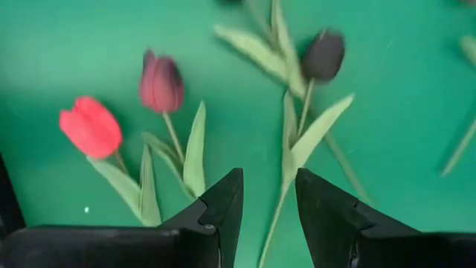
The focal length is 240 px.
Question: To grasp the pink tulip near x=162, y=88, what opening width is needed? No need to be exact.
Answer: 1 inch.

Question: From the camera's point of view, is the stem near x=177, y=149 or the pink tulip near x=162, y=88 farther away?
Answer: The stem.

